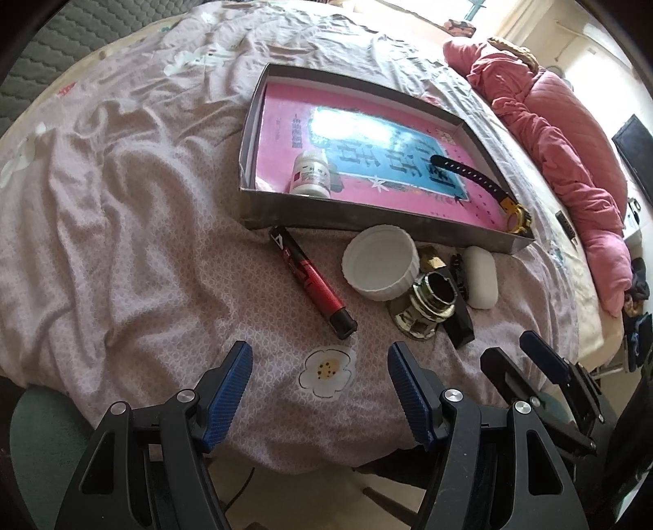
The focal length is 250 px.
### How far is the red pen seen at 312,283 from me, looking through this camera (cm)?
14.3 centimetres.

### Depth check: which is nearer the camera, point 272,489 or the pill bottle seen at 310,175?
The pill bottle seen at 310,175.

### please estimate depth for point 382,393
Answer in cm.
14.7 centimetres.

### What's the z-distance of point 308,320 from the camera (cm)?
14.8 centimetres.

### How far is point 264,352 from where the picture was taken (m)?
0.134 metres.

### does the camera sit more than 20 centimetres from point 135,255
Nope.

